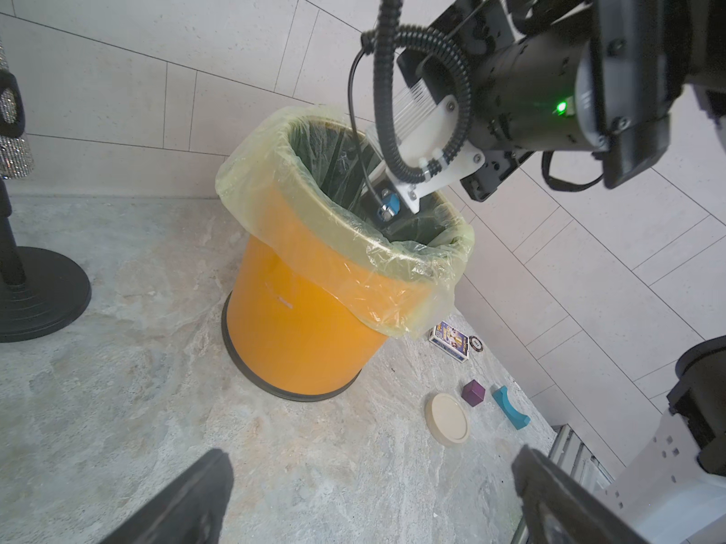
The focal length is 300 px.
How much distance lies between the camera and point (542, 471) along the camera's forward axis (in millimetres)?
77

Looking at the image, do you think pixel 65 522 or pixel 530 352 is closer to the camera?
pixel 65 522

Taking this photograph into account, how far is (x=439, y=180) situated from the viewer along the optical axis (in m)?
0.258

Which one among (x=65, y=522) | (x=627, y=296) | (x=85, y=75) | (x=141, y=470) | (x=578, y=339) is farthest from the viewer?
(x=578, y=339)

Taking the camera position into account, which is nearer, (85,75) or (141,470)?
(141,470)

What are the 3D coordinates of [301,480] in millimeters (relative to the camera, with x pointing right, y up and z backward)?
(-71, -227, -347)

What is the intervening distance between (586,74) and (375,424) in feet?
1.392

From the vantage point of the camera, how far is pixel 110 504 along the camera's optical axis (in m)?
0.269

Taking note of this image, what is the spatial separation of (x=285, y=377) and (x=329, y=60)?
50.8cm

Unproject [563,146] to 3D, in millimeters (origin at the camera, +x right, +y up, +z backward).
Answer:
(116, 67, -173)

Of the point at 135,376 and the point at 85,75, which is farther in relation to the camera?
the point at 85,75

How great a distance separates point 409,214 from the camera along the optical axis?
0.873 feet

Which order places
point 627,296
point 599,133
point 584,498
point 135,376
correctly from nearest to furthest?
1. point 584,498
2. point 599,133
3. point 135,376
4. point 627,296

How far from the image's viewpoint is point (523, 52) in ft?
0.598

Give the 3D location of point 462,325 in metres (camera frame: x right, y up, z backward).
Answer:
(0.235, -0.120, -0.701)

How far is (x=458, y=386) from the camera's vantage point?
1.855 feet

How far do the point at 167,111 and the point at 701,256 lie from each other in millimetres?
877

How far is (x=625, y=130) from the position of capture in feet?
0.497

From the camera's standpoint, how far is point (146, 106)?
449 millimetres

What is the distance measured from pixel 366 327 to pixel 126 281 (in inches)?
12.67

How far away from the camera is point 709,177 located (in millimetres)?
472

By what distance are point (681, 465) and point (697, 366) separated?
0.282 feet

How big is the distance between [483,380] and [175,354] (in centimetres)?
54.7
